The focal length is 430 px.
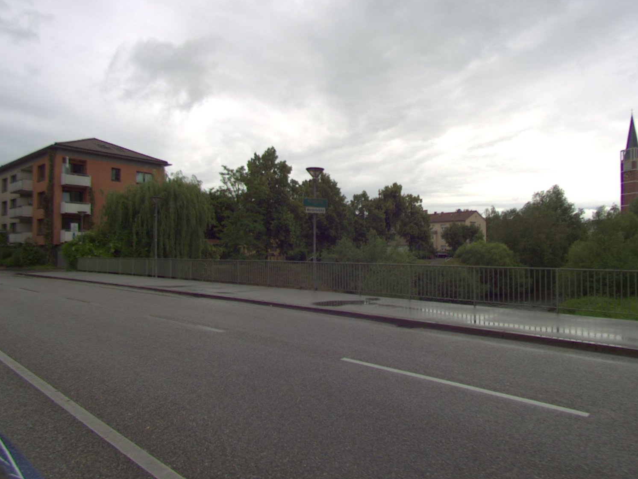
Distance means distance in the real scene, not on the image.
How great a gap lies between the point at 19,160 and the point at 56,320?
48.9 m

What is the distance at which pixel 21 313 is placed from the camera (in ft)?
34.9

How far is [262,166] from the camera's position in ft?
168

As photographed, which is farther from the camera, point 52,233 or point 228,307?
point 52,233

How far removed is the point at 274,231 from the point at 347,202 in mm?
14761

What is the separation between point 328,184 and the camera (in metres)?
58.3

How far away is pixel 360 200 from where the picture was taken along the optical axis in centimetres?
6626

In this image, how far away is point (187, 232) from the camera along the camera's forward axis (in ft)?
121

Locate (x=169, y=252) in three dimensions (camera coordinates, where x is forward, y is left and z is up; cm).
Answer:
(3548, 1210, -107)

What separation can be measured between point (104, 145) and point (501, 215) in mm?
57925

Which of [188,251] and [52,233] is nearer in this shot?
[188,251]

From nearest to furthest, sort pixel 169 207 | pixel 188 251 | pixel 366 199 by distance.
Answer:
pixel 169 207 → pixel 188 251 → pixel 366 199

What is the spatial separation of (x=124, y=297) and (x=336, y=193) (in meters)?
45.3

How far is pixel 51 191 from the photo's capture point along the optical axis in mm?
43993

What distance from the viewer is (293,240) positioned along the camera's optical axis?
47.9m

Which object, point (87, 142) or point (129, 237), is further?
point (87, 142)

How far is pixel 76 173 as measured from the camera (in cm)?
5083

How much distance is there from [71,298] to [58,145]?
35711mm

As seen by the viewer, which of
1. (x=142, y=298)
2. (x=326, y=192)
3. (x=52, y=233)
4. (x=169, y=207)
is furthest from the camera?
(x=326, y=192)

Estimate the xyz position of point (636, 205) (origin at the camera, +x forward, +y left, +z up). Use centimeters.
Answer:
(6448, -5005, 513)

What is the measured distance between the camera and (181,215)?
117 ft

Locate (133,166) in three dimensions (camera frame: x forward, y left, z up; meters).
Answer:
(49.28, 20.79, 8.03)

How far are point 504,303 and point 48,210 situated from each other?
46679 millimetres
